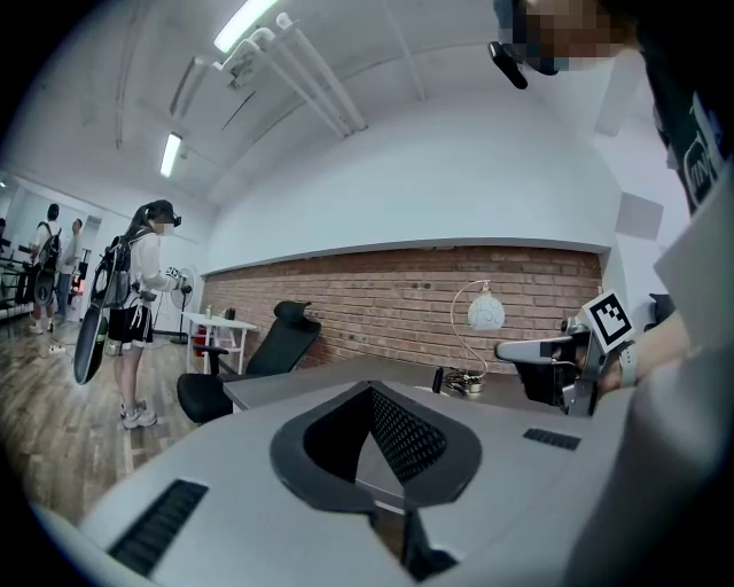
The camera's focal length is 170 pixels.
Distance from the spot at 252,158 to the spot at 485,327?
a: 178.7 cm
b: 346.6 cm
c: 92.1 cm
b: 346.6 cm

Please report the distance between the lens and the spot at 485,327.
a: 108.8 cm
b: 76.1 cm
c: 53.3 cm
c: 53.3 cm

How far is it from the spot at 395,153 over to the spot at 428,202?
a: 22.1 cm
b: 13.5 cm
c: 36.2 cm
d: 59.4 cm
d: 59.4 cm

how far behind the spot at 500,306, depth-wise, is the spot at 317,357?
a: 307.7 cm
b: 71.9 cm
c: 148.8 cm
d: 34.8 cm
b: 71.9 cm

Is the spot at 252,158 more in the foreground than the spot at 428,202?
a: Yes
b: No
b: No

